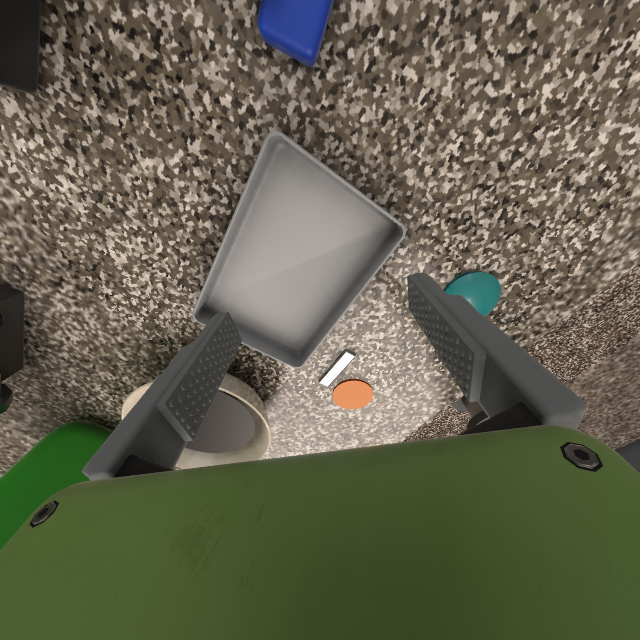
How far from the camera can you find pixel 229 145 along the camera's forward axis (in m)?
0.214

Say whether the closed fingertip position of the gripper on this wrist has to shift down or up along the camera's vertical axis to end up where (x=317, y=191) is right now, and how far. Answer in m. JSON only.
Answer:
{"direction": "up", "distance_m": 0.114}

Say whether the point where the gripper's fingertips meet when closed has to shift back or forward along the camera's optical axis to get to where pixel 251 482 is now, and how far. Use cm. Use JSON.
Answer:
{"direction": "back", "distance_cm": 10.3}

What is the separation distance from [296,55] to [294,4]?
0.022m

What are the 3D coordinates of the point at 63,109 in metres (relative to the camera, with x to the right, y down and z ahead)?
(-0.212, -0.174, 0.202)

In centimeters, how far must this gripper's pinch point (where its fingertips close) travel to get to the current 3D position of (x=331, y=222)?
13.3

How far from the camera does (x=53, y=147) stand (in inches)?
8.49

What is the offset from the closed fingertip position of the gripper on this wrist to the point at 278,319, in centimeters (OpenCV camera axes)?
(-5.0, 0.5, 15.3)

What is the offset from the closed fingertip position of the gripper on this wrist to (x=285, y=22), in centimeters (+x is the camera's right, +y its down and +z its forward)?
(-2.2, -19.1, 1.5)

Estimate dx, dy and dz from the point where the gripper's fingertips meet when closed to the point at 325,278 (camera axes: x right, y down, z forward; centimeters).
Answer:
(0.7, -4.0, 12.5)

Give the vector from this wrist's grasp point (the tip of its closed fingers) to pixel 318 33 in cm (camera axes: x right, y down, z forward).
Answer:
(0.0, -18.8, 1.9)

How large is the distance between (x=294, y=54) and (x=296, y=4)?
0.072ft

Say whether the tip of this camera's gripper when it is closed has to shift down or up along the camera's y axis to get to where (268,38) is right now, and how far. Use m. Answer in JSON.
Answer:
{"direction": "up", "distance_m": 0.189}

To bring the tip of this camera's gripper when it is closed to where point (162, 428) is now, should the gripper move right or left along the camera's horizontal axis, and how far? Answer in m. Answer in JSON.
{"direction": "left", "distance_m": 0.056}

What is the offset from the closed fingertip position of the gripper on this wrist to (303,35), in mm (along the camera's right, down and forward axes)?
(-10, -186, 18)

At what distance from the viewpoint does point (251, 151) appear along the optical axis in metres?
0.216

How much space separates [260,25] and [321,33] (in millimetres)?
41

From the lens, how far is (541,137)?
0.209 m

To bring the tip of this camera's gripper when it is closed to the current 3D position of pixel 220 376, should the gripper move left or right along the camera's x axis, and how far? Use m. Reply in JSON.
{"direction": "left", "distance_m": 0.049}

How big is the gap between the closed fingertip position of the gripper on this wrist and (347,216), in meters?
0.136
